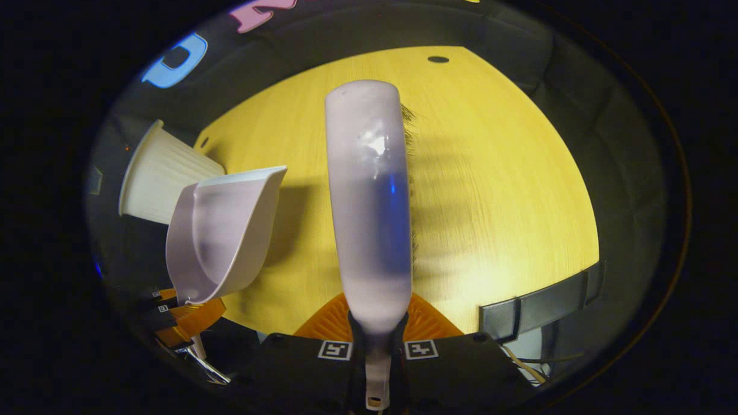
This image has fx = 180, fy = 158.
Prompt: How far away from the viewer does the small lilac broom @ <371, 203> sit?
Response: ~0.085 m

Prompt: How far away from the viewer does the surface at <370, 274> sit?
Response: ~0.088 m

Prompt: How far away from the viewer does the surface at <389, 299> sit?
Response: ~0.089 m

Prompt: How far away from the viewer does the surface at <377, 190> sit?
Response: ~0.084 m

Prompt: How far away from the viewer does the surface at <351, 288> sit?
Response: ~0.092 m

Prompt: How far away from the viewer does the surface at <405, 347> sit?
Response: ~0.057 m

